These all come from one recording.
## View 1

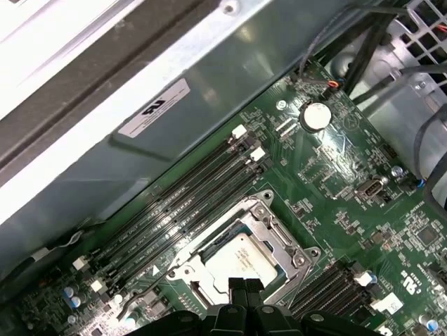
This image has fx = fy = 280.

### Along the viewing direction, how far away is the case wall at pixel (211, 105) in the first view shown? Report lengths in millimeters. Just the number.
154

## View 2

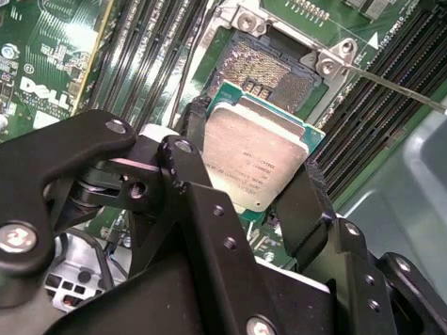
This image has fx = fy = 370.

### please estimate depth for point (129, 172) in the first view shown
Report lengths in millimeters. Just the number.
152

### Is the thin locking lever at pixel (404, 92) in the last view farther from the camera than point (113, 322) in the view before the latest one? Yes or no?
no

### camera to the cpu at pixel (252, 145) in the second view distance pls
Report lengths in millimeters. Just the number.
146

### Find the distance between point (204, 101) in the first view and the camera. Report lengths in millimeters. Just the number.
140

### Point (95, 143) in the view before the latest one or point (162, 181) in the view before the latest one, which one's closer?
point (95, 143) in the view before the latest one

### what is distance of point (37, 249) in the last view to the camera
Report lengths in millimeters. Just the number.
62

